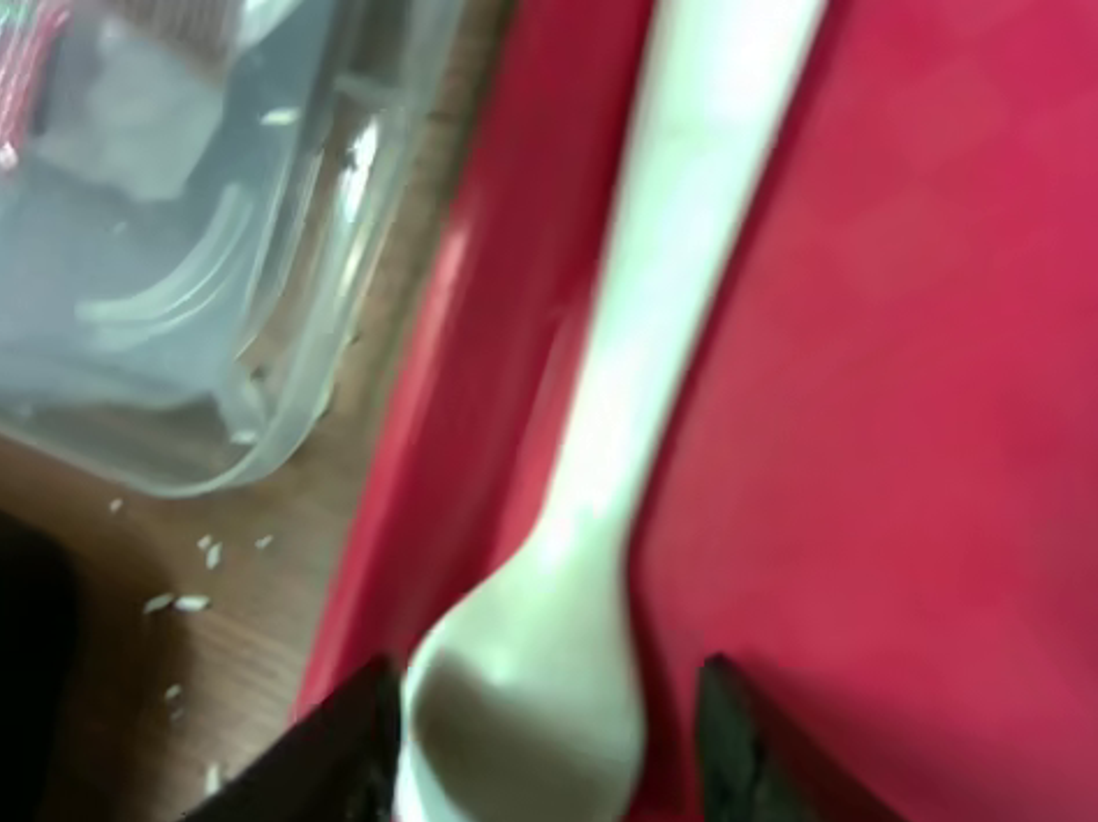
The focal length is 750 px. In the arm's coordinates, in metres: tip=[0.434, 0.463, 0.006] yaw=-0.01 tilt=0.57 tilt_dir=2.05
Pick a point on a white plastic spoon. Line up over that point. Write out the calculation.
White plastic spoon: at (522, 698)
Going straight down, the gripper lands at: (551, 686)
Offset right in the image ~ -0.004 m
Offset up in the image ~ -0.002 m
Image right, in the arm's axes = (cos(yaw), sin(yaw)) = (cos(-0.01), sin(-0.01)) = (1.000, -0.010)
Image up, in the arm's axes = (-sin(yaw), cos(yaw)) = (0.010, 1.000)
Move = offset right * image right + offset up * image up = -0.004 * (1.000, -0.010) + (-0.002) * (0.010, 1.000) = (-0.004, -0.002) m
Target = tip + move = (0.434, 0.463) + (-0.004, -0.002) = (0.430, 0.461) m
Length of the move = sqrt((-0.004)**2 + (-0.002)**2) = 0.004 m
Already lined up (within 0.02 m)? 0.004 < 0.02, so yes
